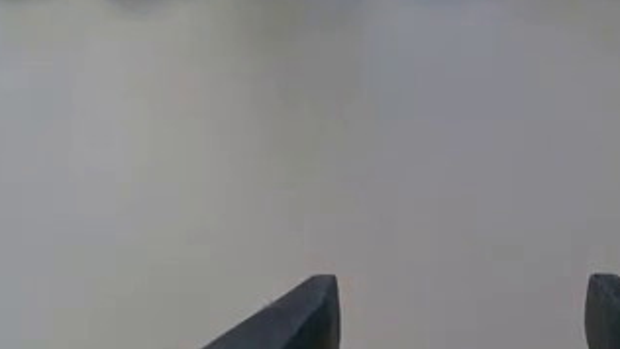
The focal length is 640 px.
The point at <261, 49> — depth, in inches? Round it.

11 in

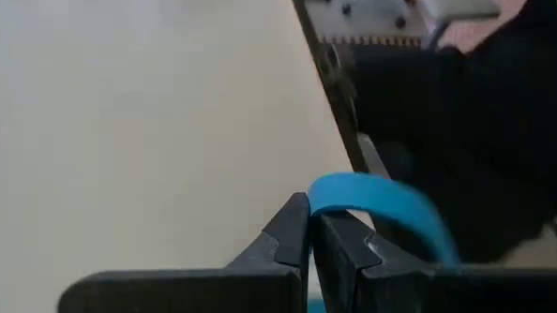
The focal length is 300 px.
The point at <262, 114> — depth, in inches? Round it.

15 in

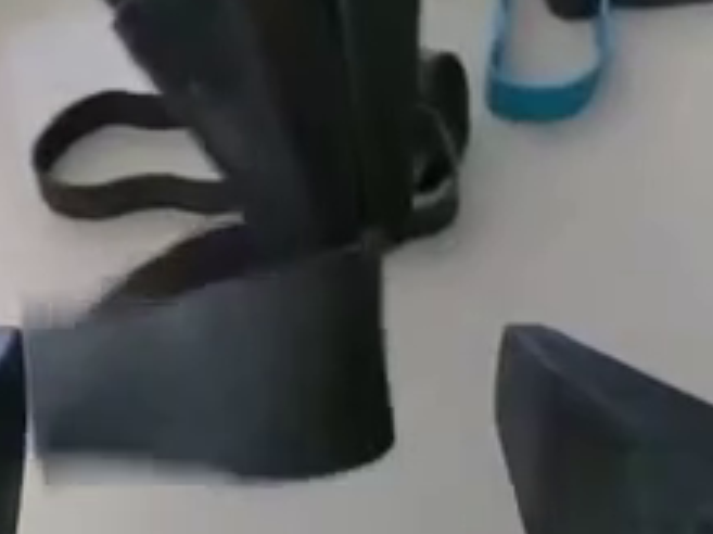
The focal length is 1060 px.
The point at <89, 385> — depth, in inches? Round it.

4 in

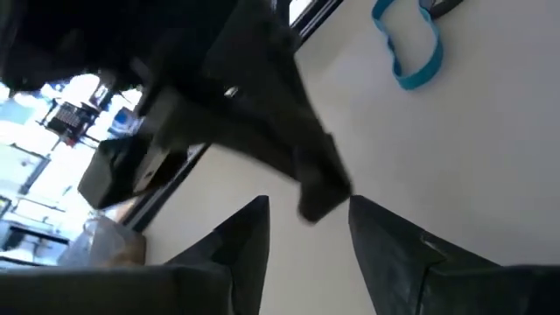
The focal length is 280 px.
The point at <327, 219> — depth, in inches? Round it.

10 in

